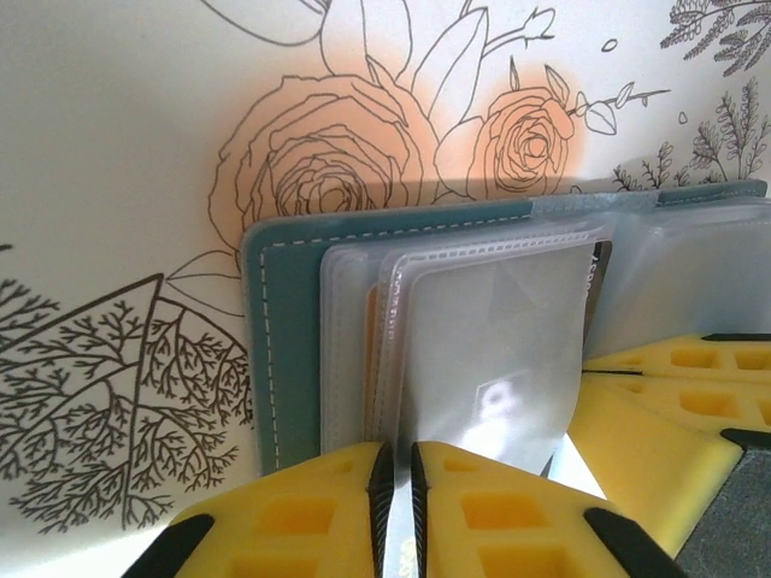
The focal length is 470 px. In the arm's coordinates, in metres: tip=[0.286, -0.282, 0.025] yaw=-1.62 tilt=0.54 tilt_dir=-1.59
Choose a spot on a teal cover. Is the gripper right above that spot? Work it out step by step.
Teal cover: at (271, 363)
Spot straight below the gripper: (398, 461)
Error right in the picture ≈ -0.020 m
Error up in the picture ≈ 0.026 m
Picture right, in the arm's axes = (cos(yaw), sin(yaw)) = (cos(-1.62), sin(-1.62)) = (-0.049, -0.999)
Picture up, in the arm's axes = (-sin(yaw), cos(yaw)) = (0.999, -0.049)
Move = error right · picture right + error up · picture up = -0.020 · (-0.049, -0.999) + 0.026 · (0.999, -0.049) = (0.027, 0.019) m
Target = tip + move = (0.286, -0.282) + (0.027, 0.019) = (0.313, -0.263) m
Length of the move = √(0.027² + 0.019²) = 0.033 m
Lined up (within 0.02 m)? 0.033 ≥ 0.02, so no
